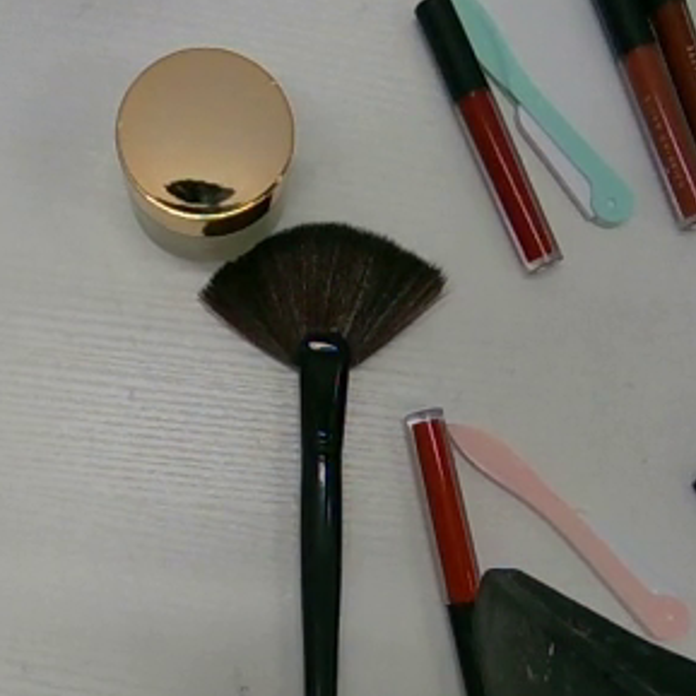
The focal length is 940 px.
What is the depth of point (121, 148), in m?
0.28
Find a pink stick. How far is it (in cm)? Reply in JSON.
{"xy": [571, 521], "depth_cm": 32.1}
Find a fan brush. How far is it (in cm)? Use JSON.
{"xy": [319, 485], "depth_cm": 31.3}
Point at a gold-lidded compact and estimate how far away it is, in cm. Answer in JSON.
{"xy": [203, 145], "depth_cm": 28.5}
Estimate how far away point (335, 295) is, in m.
0.32
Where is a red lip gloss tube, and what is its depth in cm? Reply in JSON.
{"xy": [441, 511], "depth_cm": 31.3}
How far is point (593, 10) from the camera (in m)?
0.34
